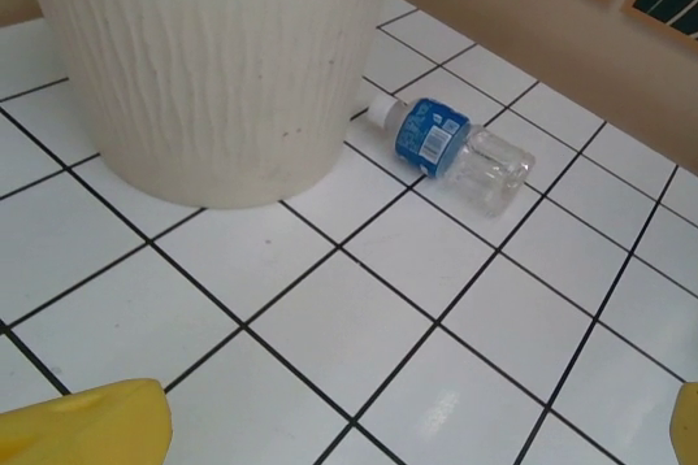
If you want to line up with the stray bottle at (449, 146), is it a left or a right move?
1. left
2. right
2
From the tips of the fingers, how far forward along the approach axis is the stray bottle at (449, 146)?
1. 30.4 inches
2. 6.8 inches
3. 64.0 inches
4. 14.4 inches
4
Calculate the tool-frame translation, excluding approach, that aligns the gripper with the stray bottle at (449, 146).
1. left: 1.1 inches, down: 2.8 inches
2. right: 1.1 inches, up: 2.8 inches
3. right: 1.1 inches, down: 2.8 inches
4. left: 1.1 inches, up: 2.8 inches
3
